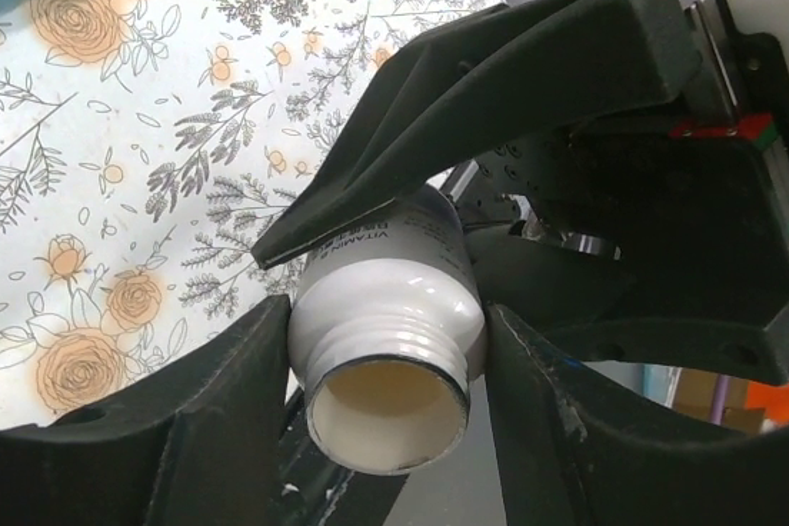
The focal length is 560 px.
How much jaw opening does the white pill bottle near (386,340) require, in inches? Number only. 1.9
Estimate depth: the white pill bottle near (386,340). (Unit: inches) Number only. 4.6
